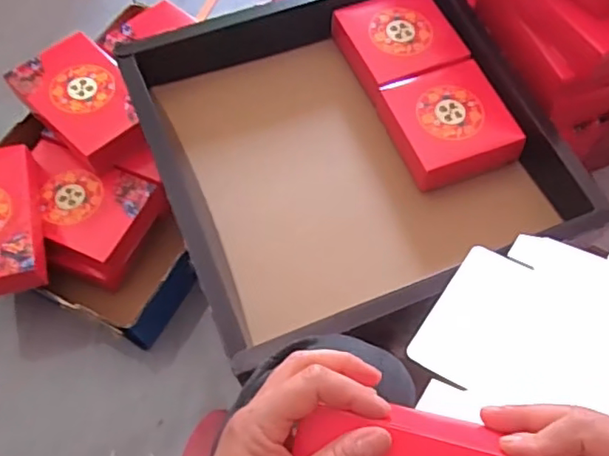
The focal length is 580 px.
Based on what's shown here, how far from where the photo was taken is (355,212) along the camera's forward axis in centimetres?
68.5

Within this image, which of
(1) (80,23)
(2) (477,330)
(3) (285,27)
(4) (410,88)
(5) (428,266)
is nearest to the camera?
(2) (477,330)

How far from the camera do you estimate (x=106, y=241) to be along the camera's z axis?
80.5 cm

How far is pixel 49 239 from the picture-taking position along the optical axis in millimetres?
834

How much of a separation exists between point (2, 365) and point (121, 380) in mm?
220

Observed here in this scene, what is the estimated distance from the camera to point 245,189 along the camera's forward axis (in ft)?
2.30

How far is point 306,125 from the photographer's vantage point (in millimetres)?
757

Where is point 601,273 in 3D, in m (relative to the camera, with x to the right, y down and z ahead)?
(0.248, 0.038, 0.469)

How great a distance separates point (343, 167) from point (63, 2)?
0.75m

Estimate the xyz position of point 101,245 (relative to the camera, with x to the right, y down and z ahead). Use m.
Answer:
(-0.269, 0.025, 0.801)

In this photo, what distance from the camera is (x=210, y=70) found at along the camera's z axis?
78.6cm

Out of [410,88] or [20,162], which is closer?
[410,88]

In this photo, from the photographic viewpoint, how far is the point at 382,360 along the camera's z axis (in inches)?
16.26

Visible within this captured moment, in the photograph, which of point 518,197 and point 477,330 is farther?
point 518,197

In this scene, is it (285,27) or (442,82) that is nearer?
(442,82)

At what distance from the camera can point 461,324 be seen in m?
0.45

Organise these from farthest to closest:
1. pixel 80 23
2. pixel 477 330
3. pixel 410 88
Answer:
pixel 80 23
pixel 410 88
pixel 477 330

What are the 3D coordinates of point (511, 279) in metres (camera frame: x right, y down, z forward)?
(0.174, 0.043, 0.475)

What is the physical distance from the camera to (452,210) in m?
0.67

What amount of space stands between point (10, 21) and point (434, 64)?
0.83m

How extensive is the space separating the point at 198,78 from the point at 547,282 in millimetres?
521

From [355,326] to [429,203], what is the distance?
20.5 cm

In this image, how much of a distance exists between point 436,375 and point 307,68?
0.50 meters
